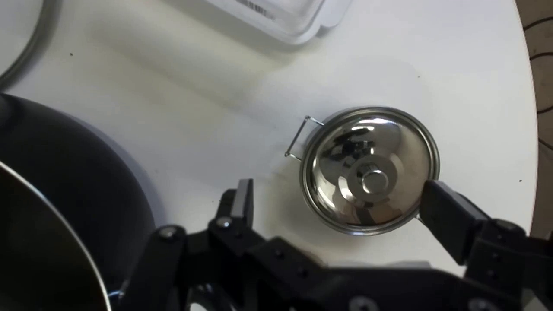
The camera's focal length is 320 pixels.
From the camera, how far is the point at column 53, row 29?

23.9 cm.

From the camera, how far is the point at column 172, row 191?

27.6 cm.

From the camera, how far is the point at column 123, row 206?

21.6 cm.

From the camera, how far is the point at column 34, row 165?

16.9 cm.

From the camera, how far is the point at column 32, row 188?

16.0 cm.

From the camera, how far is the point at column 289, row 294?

8.1 cm.

